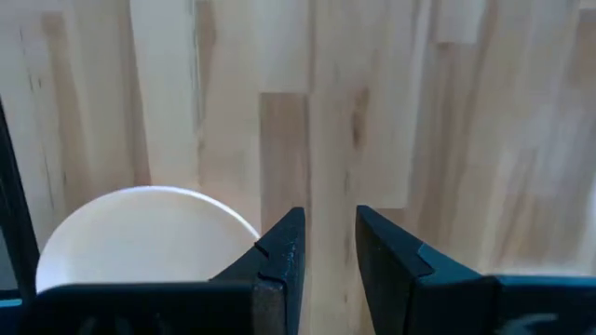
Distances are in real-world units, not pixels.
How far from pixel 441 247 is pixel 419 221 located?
4.2cm

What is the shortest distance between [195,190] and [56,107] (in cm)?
11.6

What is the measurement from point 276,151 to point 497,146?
20.2 cm

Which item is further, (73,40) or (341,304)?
(341,304)

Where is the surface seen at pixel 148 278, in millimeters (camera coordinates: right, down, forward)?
(-139, 99, 267)

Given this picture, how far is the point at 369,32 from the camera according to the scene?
0.23 meters

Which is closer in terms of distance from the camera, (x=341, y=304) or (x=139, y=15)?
(x=139, y=15)

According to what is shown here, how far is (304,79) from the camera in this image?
0.24 metres

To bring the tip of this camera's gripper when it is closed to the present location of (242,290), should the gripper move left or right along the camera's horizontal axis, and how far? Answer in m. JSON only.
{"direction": "left", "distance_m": 0.018}

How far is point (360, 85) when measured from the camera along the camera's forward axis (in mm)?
244

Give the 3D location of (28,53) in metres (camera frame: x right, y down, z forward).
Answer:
(-0.193, -0.080, 0.209)

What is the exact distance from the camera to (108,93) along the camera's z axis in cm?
22.2

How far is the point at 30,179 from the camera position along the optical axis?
232mm

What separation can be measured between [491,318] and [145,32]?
9.91 inches

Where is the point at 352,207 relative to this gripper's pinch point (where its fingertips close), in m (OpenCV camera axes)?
(0.034, 0.017, 0.165)

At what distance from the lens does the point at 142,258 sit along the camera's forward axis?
26.1 cm

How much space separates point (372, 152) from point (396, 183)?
39 mm

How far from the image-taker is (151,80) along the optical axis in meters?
0.22

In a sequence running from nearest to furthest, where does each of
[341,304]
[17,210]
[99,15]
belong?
1. [99,15]
2. [17,210]
3. [341,304]

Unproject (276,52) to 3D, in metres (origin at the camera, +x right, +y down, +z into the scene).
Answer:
(-0.021, -0.088, 0.229)

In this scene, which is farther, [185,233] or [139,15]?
[185,233]

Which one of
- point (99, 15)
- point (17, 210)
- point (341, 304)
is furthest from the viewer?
point (341, 304)

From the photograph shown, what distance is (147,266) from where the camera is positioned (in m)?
0.26

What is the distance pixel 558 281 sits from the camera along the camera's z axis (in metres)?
0.04

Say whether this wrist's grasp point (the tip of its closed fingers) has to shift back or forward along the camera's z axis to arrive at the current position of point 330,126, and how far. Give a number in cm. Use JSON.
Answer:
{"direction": "forward", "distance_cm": 14.1}

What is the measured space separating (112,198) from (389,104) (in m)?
0.23

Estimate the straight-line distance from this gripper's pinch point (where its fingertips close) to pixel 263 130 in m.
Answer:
0.15
